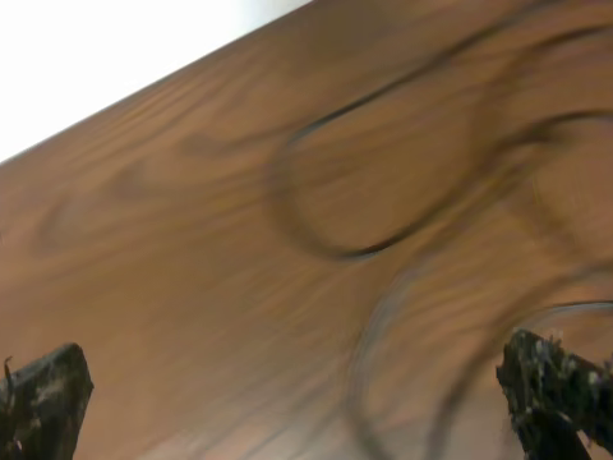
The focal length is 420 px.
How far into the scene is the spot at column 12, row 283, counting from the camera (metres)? 0.374 metres
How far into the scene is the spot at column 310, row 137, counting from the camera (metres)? 0.360 metres
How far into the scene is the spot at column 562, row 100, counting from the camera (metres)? 0.340 metres
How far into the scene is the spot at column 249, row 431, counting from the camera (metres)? 0.333 metres
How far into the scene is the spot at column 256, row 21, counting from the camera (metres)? 0.369 metres
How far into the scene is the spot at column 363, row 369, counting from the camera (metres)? 0.330 metres
